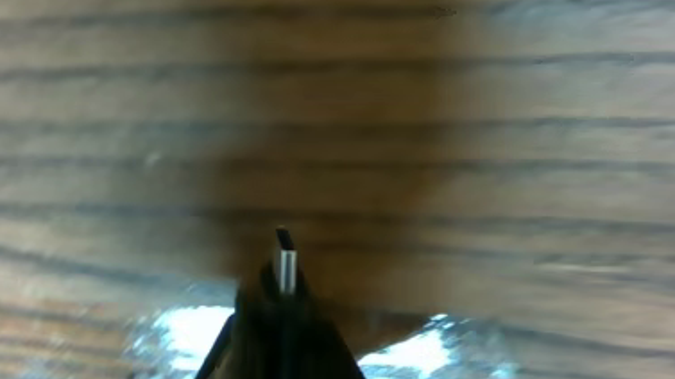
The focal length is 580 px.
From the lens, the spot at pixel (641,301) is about 3.7 inches away.
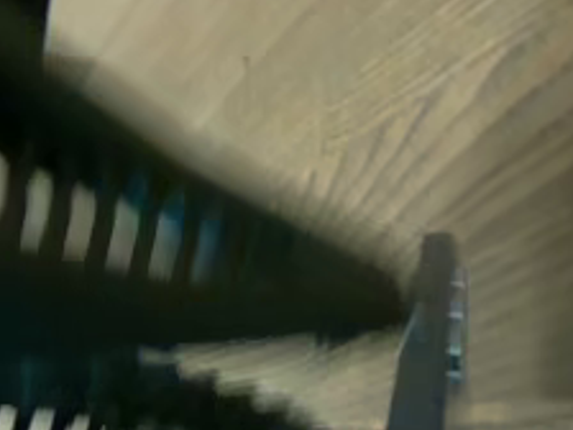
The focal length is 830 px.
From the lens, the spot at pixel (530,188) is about 10.2 inches away.
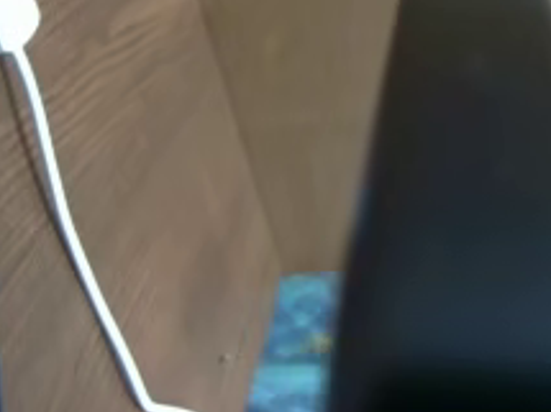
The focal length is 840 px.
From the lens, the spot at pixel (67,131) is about 25.3 inches away.
